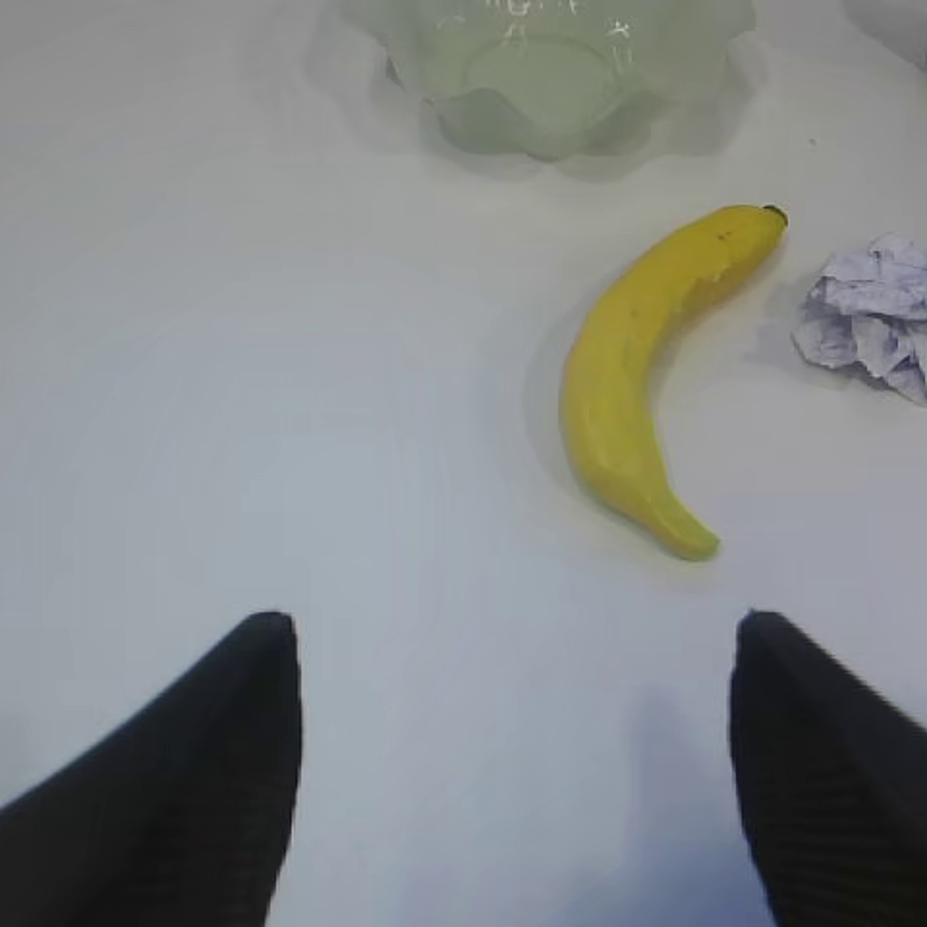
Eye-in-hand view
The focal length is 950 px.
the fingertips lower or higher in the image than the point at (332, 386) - lower
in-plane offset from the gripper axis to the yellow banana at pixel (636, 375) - right: 53 mm / down: 45 mm
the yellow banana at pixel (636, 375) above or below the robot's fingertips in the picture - above
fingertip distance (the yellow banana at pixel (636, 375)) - 277 mm
